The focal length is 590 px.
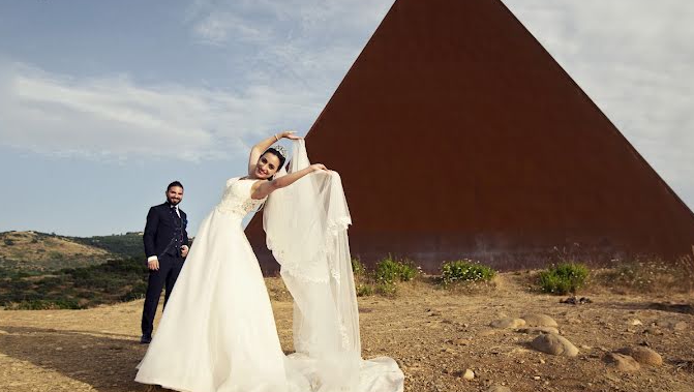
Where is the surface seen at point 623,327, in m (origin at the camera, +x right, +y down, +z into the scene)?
(2.66, 1.26, 5.69)

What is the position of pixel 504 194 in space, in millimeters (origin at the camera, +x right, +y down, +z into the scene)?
(2931, -22, 10952)

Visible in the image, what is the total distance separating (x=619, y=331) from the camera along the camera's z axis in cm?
553

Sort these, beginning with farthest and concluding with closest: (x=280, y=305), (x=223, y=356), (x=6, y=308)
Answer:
(x=6, y=308) > (x=280, y=305) > (x=223, y=356)

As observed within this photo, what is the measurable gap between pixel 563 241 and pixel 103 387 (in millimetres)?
8750

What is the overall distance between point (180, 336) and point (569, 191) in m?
8.87

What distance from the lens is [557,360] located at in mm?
4487

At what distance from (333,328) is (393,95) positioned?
8.19m

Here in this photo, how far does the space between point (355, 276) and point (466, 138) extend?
3402 mm

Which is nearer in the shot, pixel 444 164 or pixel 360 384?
pixel 360 384

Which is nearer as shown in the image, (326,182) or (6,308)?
(326,182)

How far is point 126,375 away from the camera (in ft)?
14.7

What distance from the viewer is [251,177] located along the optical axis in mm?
4132

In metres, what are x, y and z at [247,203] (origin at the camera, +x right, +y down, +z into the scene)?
(-0.69, 0.05, 4.10)

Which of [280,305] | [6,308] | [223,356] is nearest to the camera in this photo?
[223,356]

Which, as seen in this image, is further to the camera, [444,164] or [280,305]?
[444,164]

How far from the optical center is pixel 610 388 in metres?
3.86

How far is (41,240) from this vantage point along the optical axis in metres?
33.1

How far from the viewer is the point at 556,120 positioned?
1119 cm

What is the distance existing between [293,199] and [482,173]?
757 centimetres

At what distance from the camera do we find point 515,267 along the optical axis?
10.7m

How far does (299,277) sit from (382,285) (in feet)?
18.8

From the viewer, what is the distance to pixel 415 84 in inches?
454
